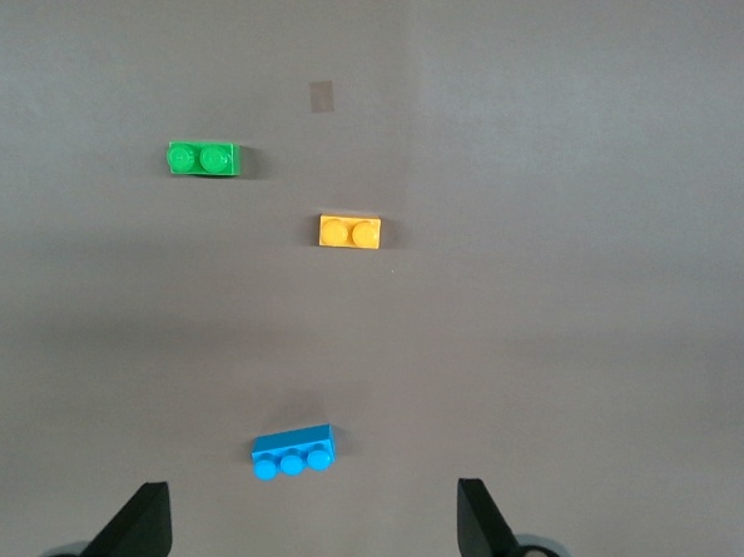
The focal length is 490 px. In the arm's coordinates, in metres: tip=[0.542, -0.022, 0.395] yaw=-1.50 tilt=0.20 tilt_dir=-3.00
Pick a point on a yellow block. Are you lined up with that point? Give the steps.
Yellow block: pixel (345, 232)
Where the gripper would land: (332, 262)
Offset right in the image ≈ 0.015 m
Offset up in the image ≈ 0.039 m
Image right, in the arm's axes = (cos(yaw), sin(yaw)) = (cos(-1.50), sin(-1.50)) = (0.071, -0.997)
Image up, in the arm's axes = (-sin(yaw), cos(yaw)) = (0.997, 0.071)
Move = offset right * image right + offset up * image up = 0.015 * (0.071, -0.997) + 0.039 * (0.997, 0.071) = (0.040, -0.012) m
Target = tip + move = (0.542, -0.022) + (0.040, -0.012) = (0.582, -0.034) m
Length of the move = sqrt(0.040^2 + (-0.012)^2) = 0.042 m
Lined up (within 0.02 m)? 0.042 >= 0.02, so no
